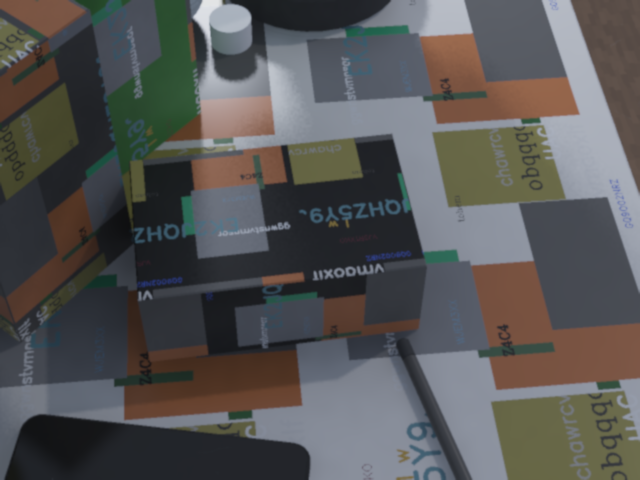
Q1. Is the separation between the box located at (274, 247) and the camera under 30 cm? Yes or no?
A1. No.

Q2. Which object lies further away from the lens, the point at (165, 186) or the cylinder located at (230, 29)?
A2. cylinder located at (230, 29)

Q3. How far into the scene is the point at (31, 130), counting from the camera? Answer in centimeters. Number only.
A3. 58.1

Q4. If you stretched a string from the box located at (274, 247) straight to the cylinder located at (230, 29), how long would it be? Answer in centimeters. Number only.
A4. 23.6

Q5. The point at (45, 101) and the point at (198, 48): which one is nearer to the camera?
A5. point at (45, 101)

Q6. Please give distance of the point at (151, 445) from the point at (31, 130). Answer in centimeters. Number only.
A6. 18.1

